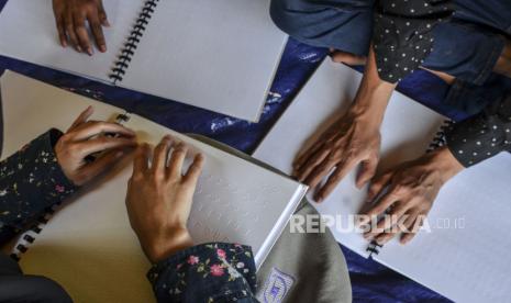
[request] Find the depth of the white book page at (320, 114).
[reply] 1.27 metres.
[request] Find the depth of the surface at (85, 31).
[reply] 1.28 metres.
[request] Find the depth of the spiral binding coil at (431, 148).
[reply] 1.24 metres.
[request] Find the depth of the surface at (237, 14).
[reply] 1.35 metres.
[request] Find the depth of the surface at (230, 7).
[reply] 1.36 metres.
[request] Find the depth of the surface at (280, 78).
[reply] 1.32 metres.
